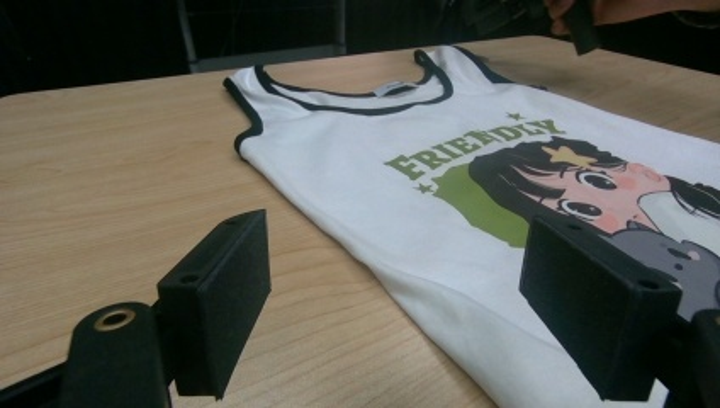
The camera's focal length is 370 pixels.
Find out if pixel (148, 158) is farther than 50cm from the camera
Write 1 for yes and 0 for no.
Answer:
0
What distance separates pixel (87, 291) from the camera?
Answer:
16.5cm.
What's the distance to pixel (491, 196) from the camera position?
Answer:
23.1cm.
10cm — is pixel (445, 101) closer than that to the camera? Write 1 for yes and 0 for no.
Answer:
0
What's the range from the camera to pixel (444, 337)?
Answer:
15.0cm.
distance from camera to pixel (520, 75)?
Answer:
46.7cm.
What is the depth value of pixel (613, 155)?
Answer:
28.2cm.
